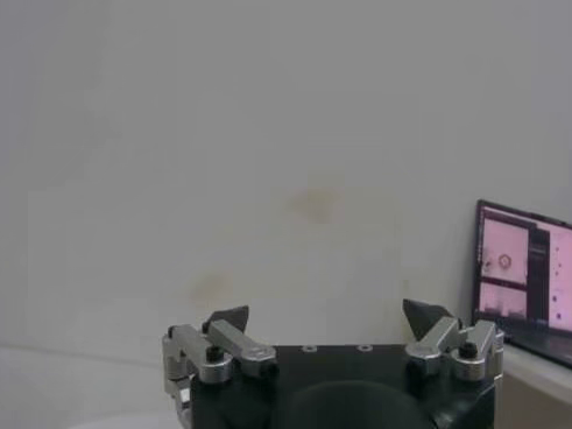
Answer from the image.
How distant is point (330,143) from point (147,265) in centimeters?
38.9

How far into the scene is point (29,111), counting from the camera in centimeters?
64.9

Depth ordering question: point (70,287) in front of point (416,236) relative to the camera?
Yes

Taking point (253,372) as the reference, how far behind it is point (329,232) in depth in centimeters?
56.5

Give me the direct distance from point (416,236) to point (29,111). Use centimeters.
71.3

If you measured straight from point (329,232) to point (253,372) with a ruler, what would you get in centimeters?
57.3

Need depth of point (330,143) from the camera. Use centimeters.
72.3

